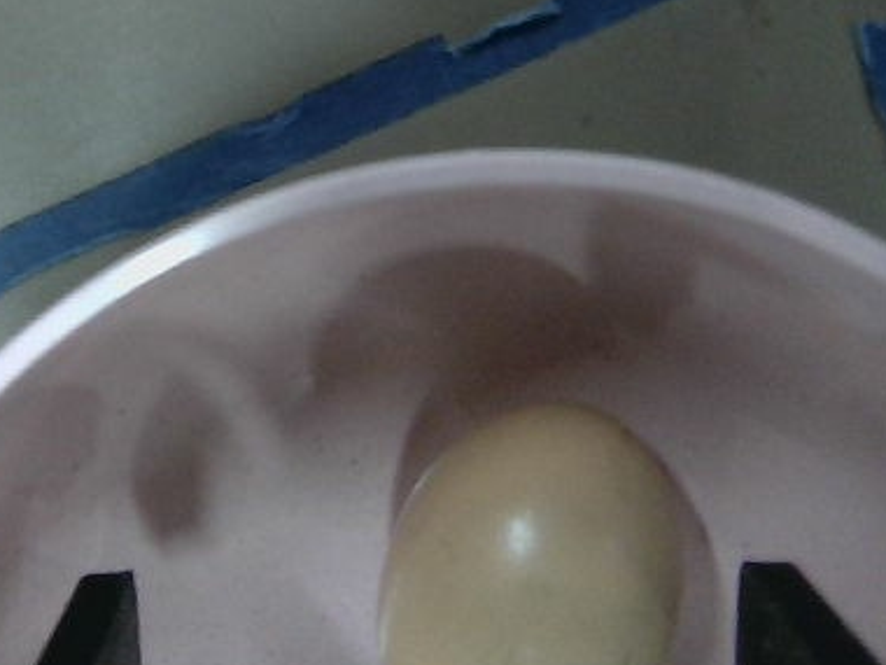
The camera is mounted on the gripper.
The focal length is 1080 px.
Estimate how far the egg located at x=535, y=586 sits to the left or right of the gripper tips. That's 0.013 m to the right.
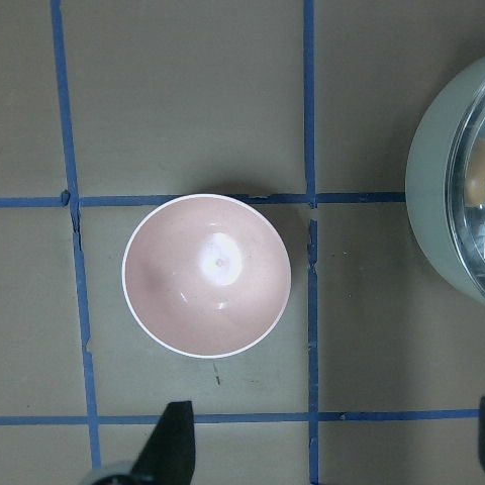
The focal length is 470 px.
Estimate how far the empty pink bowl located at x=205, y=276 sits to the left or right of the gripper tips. That's 0.104 m to the left.
